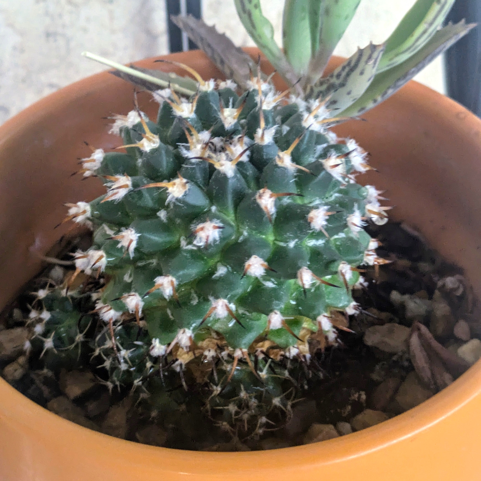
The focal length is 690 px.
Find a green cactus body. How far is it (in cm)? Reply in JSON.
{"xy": [219, 249], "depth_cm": 16.6}
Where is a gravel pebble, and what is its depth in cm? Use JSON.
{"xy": [387, 337], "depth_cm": 21.2}
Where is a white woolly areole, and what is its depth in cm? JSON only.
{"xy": [357, 156], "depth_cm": 18.7}
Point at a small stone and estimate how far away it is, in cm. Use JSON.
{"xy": [70, 412], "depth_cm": 20.0}
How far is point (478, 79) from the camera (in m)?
0.278
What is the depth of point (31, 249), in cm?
23.9
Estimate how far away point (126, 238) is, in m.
0.166
